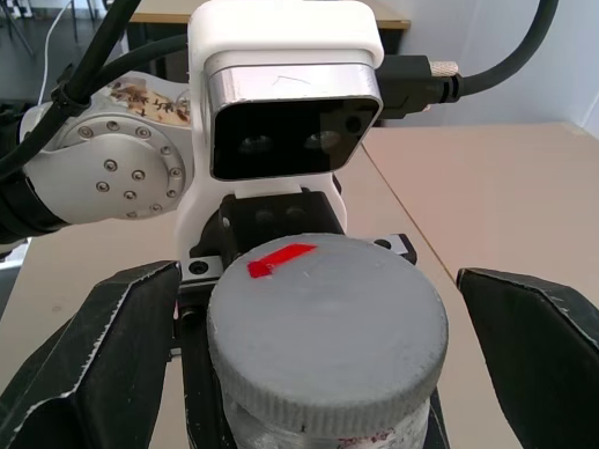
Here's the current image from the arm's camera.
would the grey lid be more than 2 cm across Yep
Camera-to-grey lid range, in centimeters? About 8.3 cm
